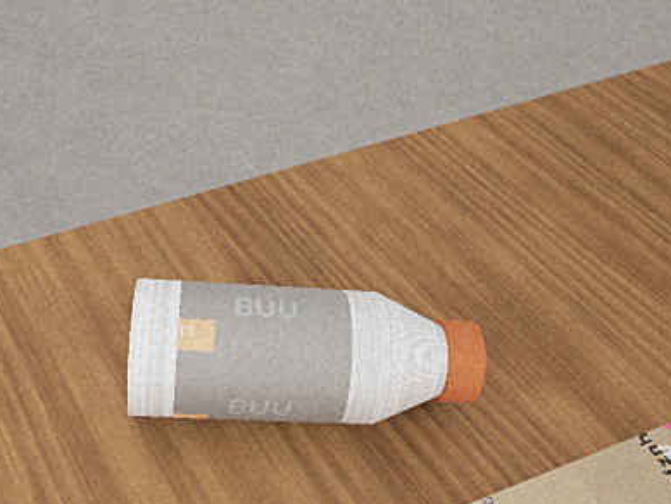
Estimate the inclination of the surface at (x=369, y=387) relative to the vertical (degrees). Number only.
25
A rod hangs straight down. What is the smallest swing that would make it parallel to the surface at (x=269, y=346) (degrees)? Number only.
56
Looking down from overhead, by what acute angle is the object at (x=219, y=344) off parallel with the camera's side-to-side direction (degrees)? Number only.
5
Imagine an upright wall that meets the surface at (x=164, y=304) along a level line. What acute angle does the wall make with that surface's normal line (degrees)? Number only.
3
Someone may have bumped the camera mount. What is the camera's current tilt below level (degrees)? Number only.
42
